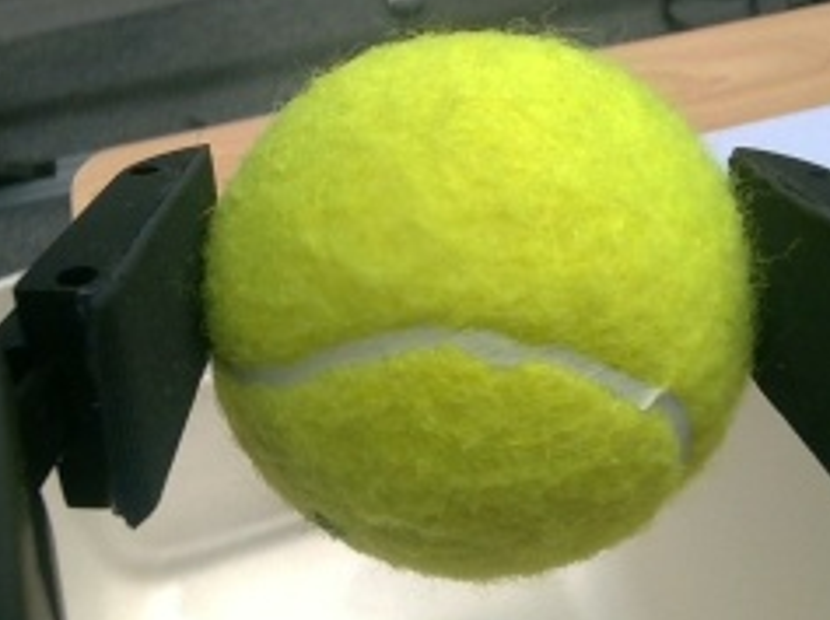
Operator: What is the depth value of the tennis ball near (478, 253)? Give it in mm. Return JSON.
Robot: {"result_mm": 81}
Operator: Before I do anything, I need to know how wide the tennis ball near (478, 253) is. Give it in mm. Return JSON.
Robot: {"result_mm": 69}
